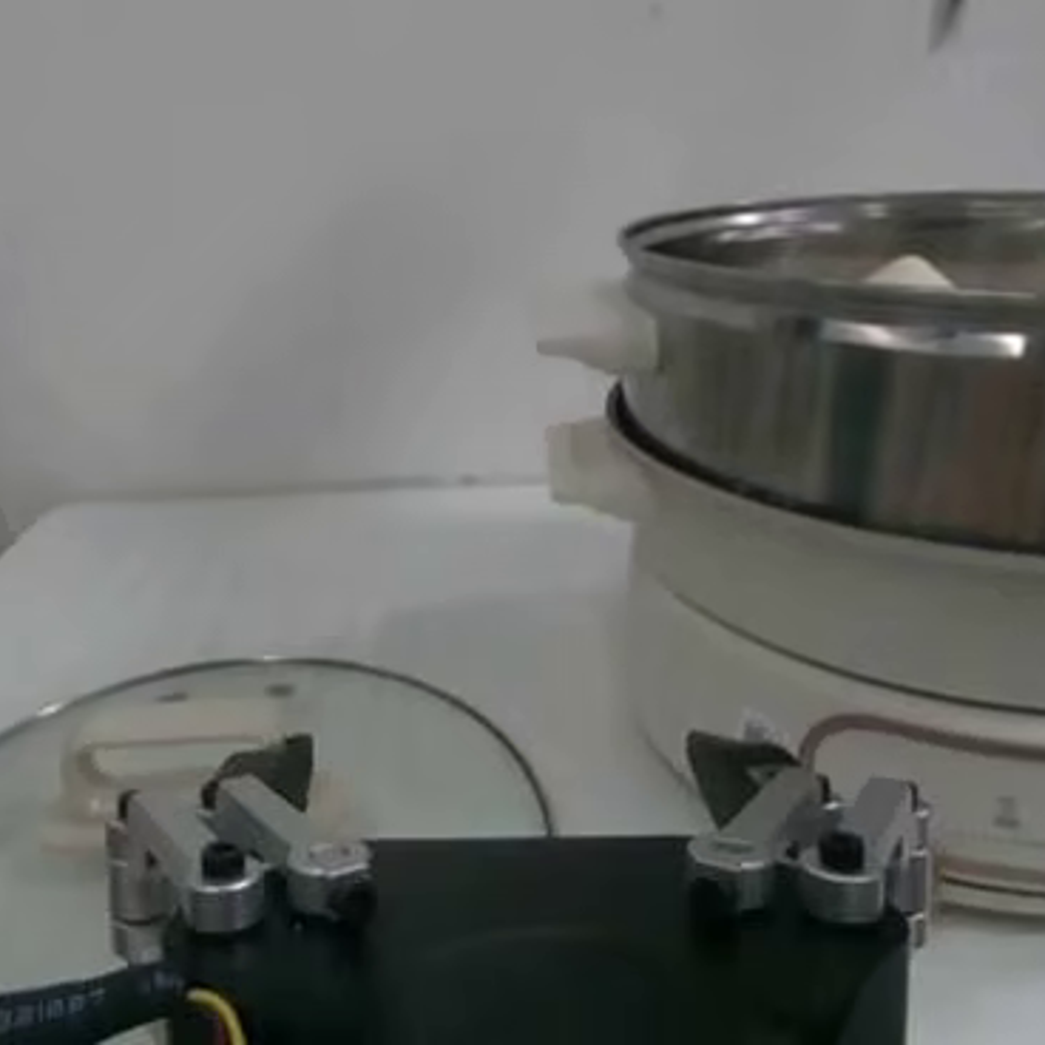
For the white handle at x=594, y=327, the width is 1.6in.
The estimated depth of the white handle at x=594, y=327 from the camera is 13.8in.
